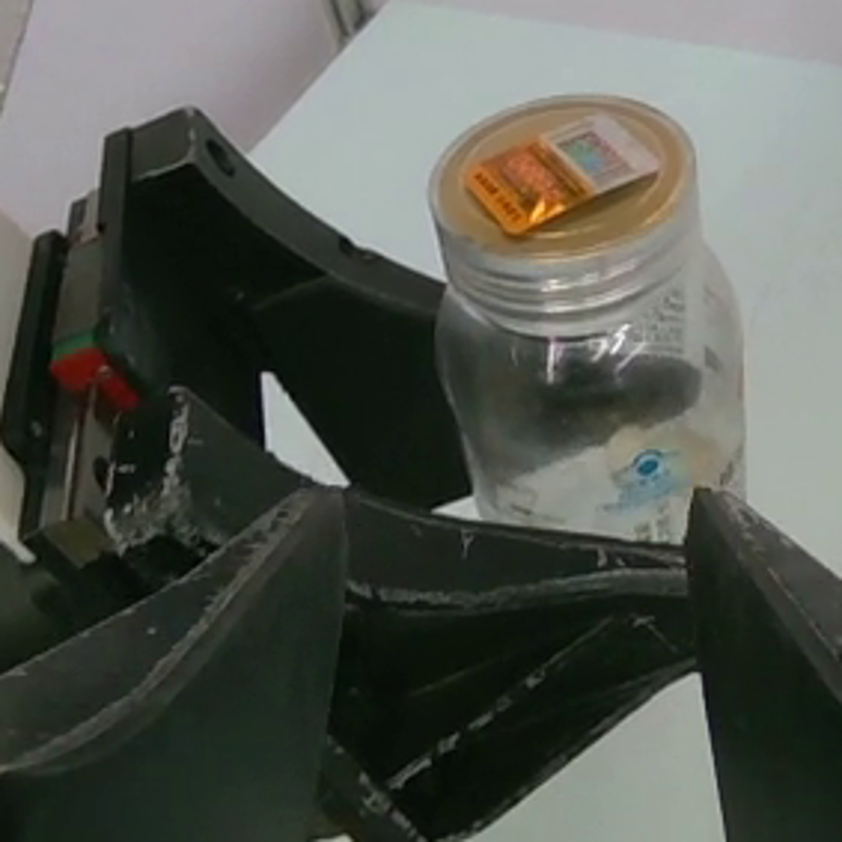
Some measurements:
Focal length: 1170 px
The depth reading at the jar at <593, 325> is 17.4 centimeters.
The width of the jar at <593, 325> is 4.9 centimeters.
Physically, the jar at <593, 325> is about 7.1 centimeters in length.
